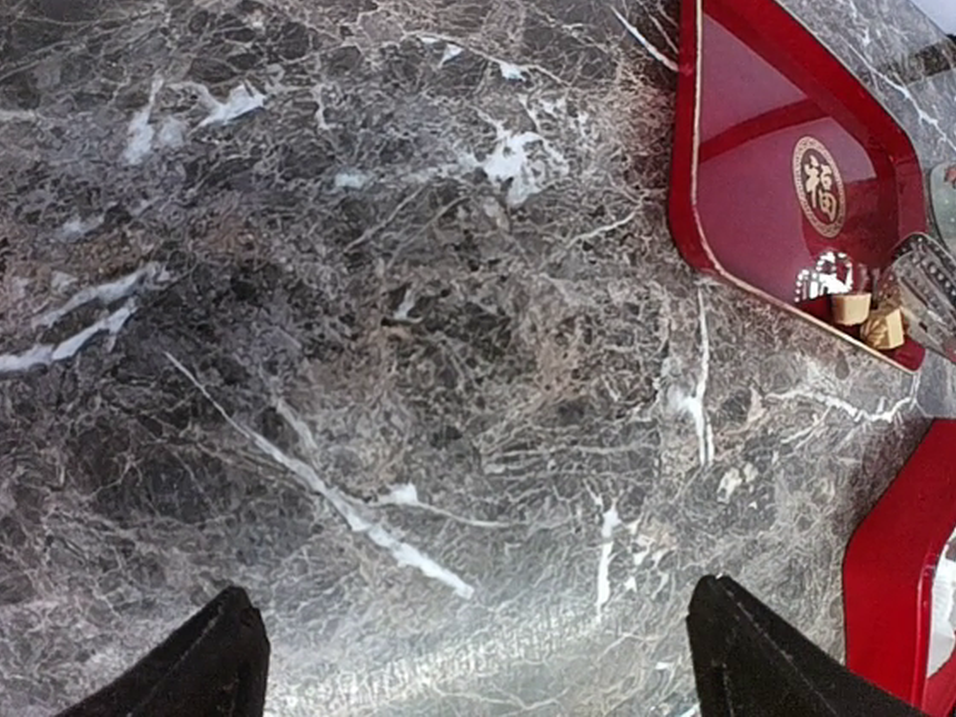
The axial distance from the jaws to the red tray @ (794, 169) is 21 cm.
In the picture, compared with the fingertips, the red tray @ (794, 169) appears higher.
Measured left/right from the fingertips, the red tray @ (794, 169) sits 16 cm to the right.
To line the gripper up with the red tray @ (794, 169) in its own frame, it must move 5 cm up.
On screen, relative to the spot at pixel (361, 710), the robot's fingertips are higher.
